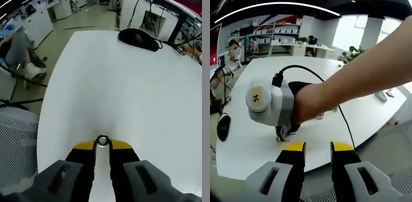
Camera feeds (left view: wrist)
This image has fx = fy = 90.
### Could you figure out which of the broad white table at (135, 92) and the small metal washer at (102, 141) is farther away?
Of the pair the broad white table at (135, 92) and the small metal washer at (102, 141), the one farther out is the broad white table.

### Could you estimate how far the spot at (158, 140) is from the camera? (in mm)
The camera sees the spot at (158, 140) at a depth of 122 millimetres.

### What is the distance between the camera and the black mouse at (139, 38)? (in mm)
The black mouse at (139, 38) lies at roughly 168 millimetres from the camera.

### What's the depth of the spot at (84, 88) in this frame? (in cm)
The camera is separated from the spot at (84, 88) by 15.3 centimetres.

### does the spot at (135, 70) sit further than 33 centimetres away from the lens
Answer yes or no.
No

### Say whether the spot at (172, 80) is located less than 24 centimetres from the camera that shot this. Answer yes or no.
Yes

